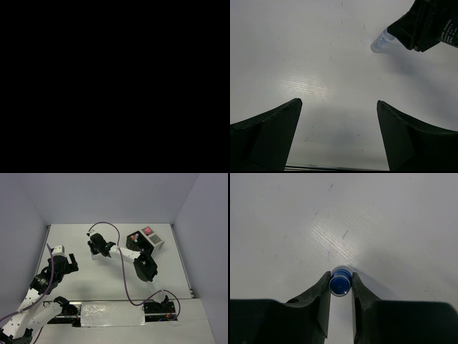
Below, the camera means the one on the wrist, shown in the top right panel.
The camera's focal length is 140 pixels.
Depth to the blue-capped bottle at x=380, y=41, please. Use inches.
Estimated at 13.6 inches.
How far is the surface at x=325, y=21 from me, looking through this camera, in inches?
Approximately 14.9 inches.
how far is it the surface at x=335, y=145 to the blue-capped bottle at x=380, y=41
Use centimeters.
The distance is about 28.3 centimeters.
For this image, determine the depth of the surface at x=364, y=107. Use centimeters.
Roughly 37.0 centimeters.
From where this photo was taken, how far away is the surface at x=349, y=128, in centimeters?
About 35.8 centimeters from the camera.
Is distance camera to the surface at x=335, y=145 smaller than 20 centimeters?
no
